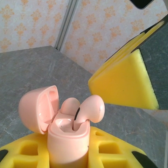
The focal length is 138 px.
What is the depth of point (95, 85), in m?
0.09
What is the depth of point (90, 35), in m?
0.72
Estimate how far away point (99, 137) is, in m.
0.07
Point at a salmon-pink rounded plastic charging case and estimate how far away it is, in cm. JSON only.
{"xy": [69, 140], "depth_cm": 5.8}
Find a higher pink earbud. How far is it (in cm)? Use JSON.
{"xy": [93, 108], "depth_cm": 7.2}
